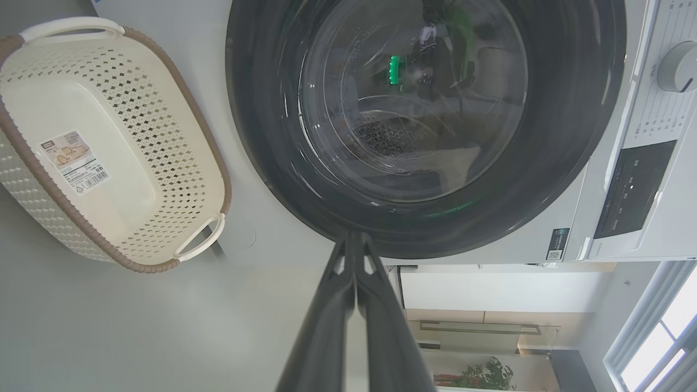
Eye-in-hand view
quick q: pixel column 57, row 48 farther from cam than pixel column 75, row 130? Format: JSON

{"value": false}

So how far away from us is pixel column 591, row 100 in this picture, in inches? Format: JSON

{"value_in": 11.2}

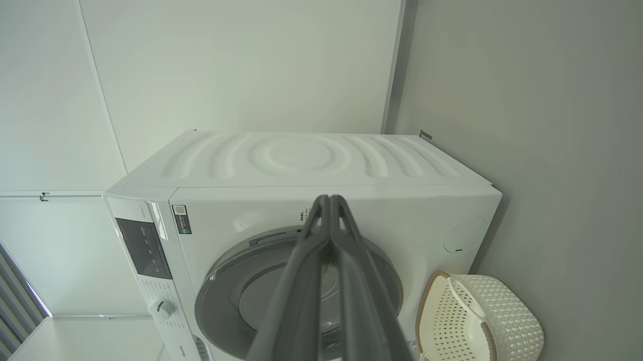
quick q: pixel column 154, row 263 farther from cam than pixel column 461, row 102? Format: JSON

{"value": false}

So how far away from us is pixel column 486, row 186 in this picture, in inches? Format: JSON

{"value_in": 19.4}

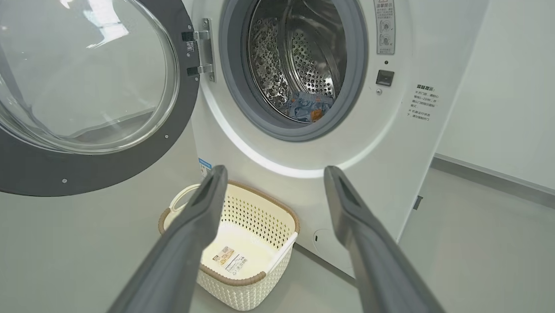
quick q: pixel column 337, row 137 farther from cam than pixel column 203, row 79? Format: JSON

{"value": false}

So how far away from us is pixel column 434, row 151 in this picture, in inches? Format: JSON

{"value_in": 13.3}

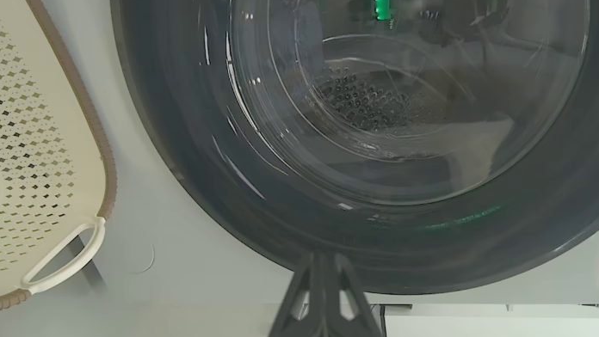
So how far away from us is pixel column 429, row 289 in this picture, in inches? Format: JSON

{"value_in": 15.6}

